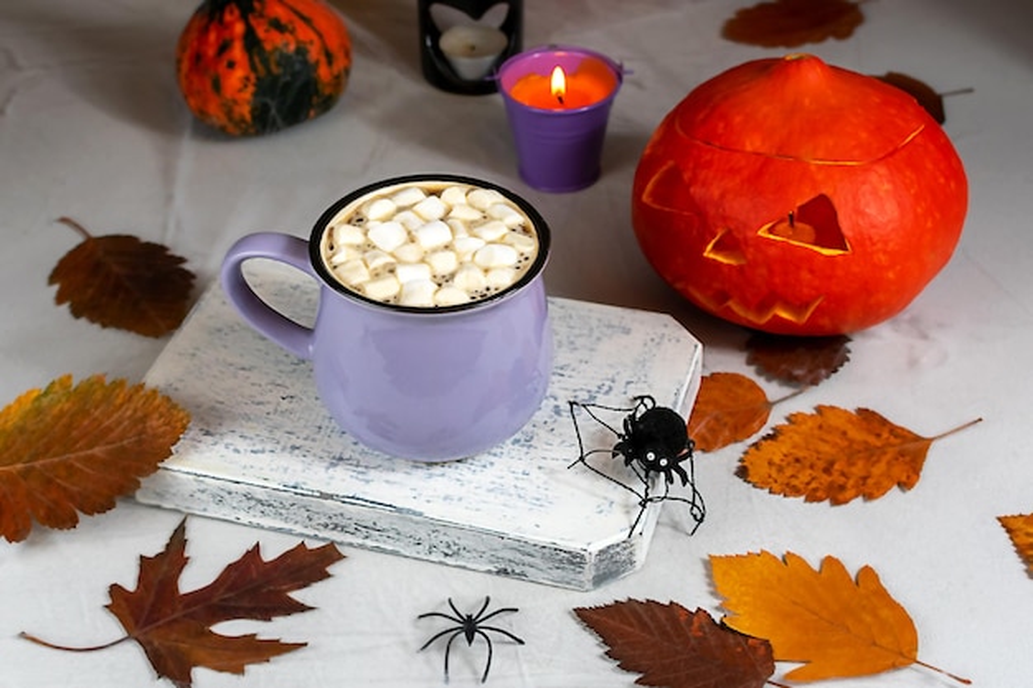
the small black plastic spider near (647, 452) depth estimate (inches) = 28.7
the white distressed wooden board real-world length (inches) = 8.3
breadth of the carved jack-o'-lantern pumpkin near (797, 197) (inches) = 5.4
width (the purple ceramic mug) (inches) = 5.0
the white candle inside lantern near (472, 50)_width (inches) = 1.4
